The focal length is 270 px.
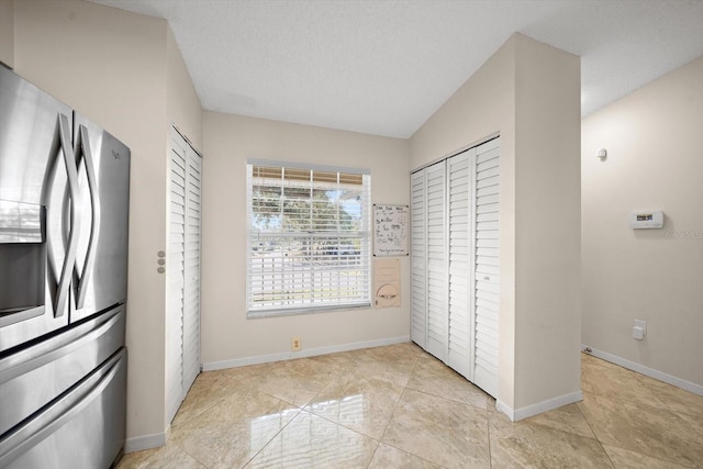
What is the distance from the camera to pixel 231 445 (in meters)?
1.62

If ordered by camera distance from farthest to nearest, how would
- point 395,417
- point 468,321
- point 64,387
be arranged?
point 468,321 → point 395,417 → point 64,387

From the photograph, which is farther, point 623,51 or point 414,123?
point 414,123

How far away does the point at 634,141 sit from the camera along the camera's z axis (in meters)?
2.48

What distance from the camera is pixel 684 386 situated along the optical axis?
2145 mm

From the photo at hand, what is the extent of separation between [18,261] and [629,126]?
13.7ft

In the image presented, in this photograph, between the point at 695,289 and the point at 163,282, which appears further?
the point at 695,289

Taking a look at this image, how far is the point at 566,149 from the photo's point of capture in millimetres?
2006

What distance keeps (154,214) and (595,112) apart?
401 centimetres

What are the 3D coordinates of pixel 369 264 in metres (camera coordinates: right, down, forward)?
(0.21, 0.34, 3.08)

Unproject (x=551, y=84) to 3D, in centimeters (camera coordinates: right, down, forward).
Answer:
(145, -109, 197)

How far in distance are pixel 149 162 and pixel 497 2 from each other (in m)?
2.27

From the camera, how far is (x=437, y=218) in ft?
8.90

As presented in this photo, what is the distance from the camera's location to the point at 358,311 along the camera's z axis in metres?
3.00

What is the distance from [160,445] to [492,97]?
3150mm

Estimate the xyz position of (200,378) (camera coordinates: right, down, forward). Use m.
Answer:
(-1.30, 1.24, 2.35)

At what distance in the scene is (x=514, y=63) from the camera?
1.85 meters

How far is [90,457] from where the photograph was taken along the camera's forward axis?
3.95 ft

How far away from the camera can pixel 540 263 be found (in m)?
1.92

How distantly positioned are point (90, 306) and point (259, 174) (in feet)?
5.70

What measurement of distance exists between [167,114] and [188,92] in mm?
590

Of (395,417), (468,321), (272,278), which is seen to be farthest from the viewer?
(272,278)

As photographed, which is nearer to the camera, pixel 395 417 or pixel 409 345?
pixel 395 417
